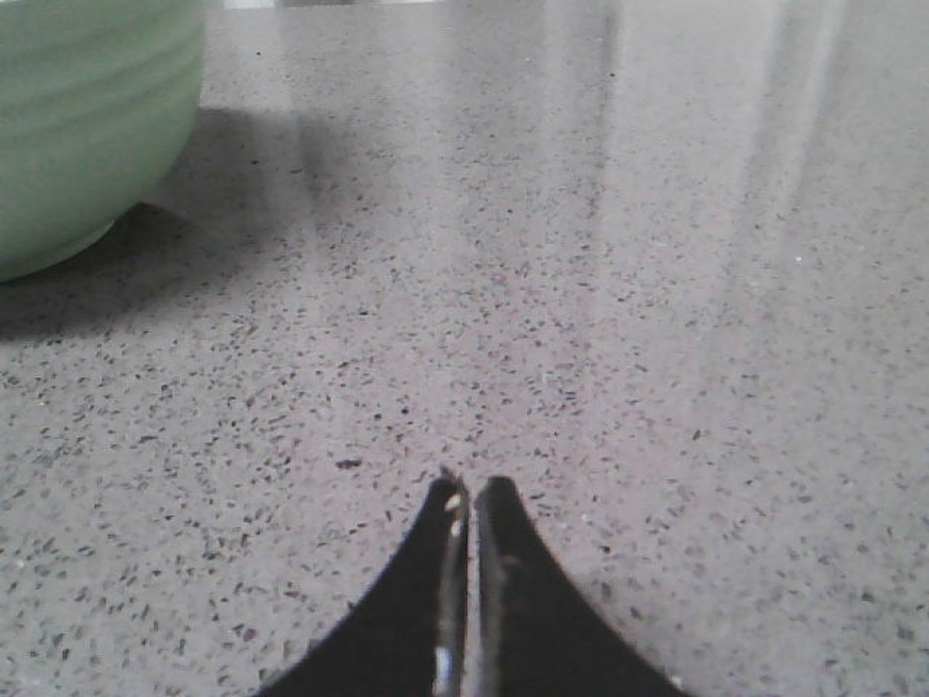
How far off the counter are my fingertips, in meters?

0.036 meters

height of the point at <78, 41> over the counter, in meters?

0.082 meters

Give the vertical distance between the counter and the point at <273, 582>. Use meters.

0.000 meters

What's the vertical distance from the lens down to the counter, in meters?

0.132 meters

